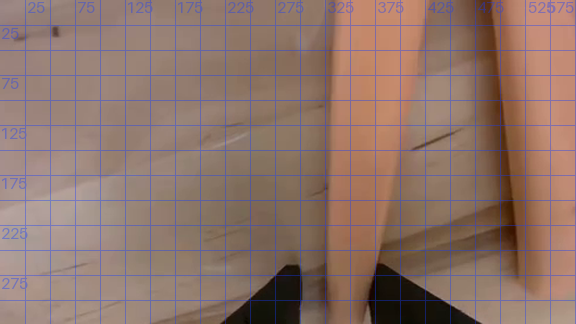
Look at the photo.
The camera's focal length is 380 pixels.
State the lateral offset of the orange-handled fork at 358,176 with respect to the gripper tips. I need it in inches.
right 0.1 in
